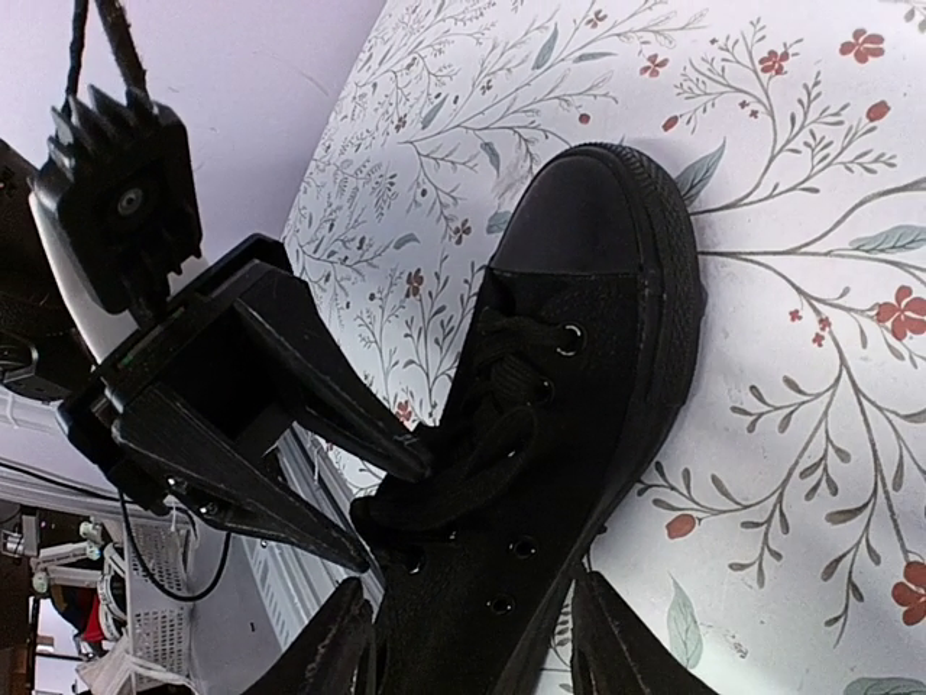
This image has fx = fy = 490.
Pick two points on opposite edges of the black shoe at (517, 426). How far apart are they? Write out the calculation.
Actual size ≈ 6.6 cm
Edges: (451, 391), (630, 486)
Size in the image = sqrt((630 - 451)^2 + (486 - 391)^2) = 203 px
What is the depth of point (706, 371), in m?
0.143
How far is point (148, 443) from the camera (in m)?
0.115
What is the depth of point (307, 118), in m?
0.600
